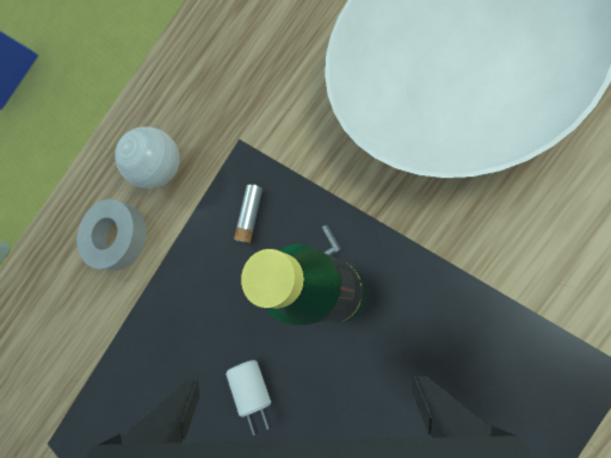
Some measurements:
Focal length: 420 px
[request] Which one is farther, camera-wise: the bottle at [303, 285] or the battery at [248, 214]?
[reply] the battery
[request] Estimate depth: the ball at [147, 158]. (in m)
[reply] 0.372 metres
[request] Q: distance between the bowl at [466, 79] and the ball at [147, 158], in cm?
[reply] 27.3 centimetres
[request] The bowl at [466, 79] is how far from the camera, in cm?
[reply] 33.5 centimetres
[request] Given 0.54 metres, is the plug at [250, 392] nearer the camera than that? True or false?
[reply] true
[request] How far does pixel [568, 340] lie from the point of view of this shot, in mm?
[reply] 281 millimetres
